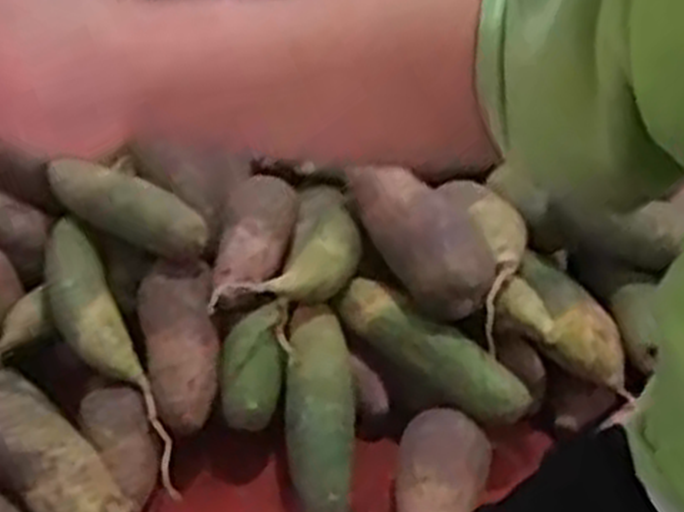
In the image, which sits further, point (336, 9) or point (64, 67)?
point (336, 9)

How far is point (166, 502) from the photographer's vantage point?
0.871 m

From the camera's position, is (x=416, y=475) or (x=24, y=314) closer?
(x=416, y=475)

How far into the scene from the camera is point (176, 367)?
887mm

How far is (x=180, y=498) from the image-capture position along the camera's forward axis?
2.860ft

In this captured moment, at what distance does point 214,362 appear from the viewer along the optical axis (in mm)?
895

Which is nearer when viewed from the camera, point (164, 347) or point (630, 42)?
point (630, 42)

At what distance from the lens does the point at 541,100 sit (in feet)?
1.223

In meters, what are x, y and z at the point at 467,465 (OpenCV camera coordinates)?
(0.100, 0.167, 0.847)

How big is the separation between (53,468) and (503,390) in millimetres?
366

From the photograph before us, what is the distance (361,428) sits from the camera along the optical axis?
92.5 cm

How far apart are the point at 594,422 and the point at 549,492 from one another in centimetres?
46.4

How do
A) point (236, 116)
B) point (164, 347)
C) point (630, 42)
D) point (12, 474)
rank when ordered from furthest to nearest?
point (164, 347)
point (12, 474)
point (236, 116)
point (630, 42)

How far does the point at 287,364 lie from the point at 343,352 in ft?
0.165

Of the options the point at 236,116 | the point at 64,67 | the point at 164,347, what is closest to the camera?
the point at 64,67

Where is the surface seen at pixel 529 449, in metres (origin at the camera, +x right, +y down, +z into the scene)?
(0.166, 0.174, 0.954)

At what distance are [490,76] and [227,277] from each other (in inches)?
19.92

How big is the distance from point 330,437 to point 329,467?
0.084ft

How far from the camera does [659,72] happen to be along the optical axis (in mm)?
301

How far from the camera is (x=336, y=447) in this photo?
34.35 inches

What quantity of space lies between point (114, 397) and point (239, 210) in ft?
0.629

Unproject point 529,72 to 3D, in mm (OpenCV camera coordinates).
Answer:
(63, -62, 379)

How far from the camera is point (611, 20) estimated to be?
31.2 cm
